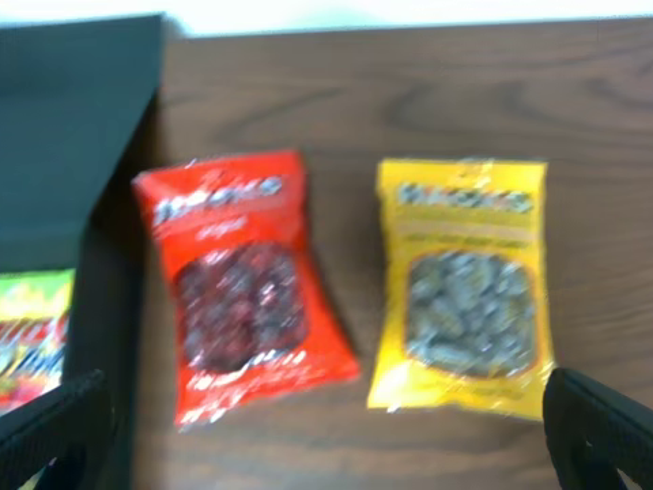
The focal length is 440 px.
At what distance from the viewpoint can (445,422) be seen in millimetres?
274

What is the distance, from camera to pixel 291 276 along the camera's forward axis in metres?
0.274

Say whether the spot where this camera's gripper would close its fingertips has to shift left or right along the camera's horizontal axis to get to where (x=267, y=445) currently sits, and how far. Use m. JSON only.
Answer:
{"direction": "left", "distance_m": 0.035}

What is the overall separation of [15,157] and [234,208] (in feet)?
0.484

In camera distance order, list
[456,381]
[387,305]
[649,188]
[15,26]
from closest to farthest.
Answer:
[456,381], [387,305], [649,188], [15,26]

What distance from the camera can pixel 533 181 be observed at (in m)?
0.309

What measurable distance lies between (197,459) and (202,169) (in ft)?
0.623

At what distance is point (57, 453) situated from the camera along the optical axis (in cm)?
7.8

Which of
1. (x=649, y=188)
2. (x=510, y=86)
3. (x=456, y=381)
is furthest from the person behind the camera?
(x=510, y=86)

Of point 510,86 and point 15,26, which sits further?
point 15,26

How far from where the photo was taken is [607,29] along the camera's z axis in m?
0.382

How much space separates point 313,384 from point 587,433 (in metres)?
0.198

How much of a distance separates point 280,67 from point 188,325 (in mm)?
229

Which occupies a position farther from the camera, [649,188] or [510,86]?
[510,86]

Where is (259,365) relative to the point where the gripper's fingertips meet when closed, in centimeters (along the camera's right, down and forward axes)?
(-3.9, 3.7, 16.7)

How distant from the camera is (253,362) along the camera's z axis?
0.860 feet

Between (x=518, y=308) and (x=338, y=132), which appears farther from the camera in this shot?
(x=338, y=132)

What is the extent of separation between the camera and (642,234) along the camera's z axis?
1.035ft

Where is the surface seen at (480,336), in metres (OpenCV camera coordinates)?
(0.093, 0.055, 0.266)

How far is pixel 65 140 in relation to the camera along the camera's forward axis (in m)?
0.299

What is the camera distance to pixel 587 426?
0.079 metres

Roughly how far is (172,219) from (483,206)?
20.9 cm

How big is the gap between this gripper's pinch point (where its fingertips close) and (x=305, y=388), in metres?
0.195

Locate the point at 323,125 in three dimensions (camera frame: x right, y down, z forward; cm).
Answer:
(-0.3, -9.5, 35.1)

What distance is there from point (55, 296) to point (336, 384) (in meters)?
0.190

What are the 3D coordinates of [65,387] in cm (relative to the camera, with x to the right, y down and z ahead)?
(-4.9, 2.7, 8.2)

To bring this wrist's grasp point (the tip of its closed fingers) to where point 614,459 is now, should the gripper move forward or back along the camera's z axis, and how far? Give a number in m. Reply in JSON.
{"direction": "back", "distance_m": 0.024}
